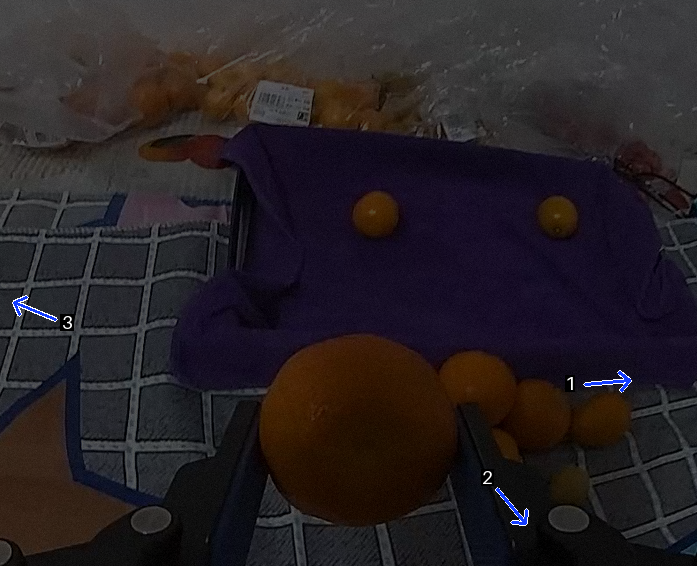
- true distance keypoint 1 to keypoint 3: 40.6 centimetres
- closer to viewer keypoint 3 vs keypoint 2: Keypoint 2
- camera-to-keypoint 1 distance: 32.7 centimetres
